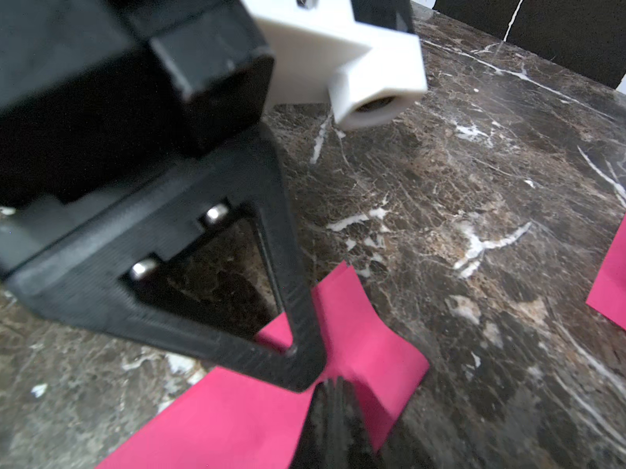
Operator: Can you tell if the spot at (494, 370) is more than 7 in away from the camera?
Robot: No
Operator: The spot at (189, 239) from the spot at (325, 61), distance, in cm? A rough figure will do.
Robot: 7 cm
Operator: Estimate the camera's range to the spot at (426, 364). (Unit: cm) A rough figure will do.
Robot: 10 cm
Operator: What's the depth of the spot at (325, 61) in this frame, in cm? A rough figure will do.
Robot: 8 cm
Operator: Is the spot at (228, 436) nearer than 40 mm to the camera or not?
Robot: No
